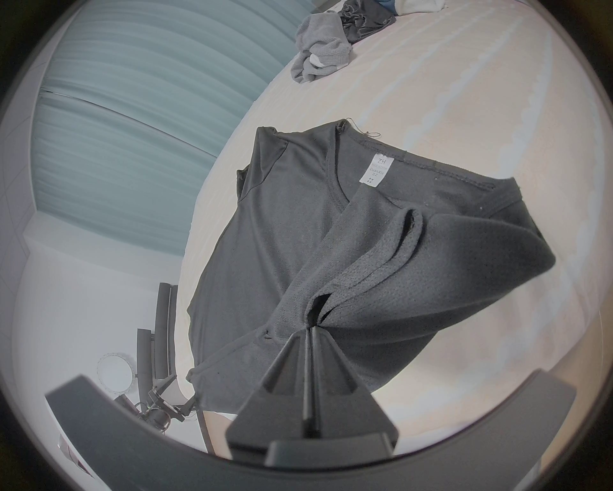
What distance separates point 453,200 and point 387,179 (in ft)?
0.184

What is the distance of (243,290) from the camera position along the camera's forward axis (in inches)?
9.34

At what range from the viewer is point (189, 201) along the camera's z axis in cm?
148.5

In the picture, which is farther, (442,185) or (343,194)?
(343,194)

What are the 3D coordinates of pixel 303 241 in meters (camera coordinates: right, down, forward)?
(-0.002, -0.004, 0.173)

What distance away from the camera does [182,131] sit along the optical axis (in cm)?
98.8

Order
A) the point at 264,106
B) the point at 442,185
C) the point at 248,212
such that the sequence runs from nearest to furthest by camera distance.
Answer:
the point at 442,185, the point at 248,212, the point at 264,106

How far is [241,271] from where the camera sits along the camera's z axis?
0.254 metres

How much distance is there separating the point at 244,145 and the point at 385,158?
566mm

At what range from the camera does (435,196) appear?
94mm

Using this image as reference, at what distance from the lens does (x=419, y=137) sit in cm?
11.0

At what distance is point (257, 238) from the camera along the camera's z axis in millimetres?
239

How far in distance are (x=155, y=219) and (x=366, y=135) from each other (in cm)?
223.0

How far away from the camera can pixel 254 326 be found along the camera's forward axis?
0.192 metres

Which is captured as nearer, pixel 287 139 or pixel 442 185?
pixel 442 185

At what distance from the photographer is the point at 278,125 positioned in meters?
0.333

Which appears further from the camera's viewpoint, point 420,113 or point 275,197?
point 275,197

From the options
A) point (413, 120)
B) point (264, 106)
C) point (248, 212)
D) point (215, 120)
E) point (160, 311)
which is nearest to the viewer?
point (413, 120)

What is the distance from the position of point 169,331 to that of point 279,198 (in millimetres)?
2245

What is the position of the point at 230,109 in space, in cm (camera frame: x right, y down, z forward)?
(-60.2, -108.9, 102.3)

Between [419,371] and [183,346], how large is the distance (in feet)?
2.511

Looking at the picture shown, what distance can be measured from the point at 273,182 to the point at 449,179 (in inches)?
9.25

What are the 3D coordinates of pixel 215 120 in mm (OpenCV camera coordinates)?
(-730, -1016, 1036)
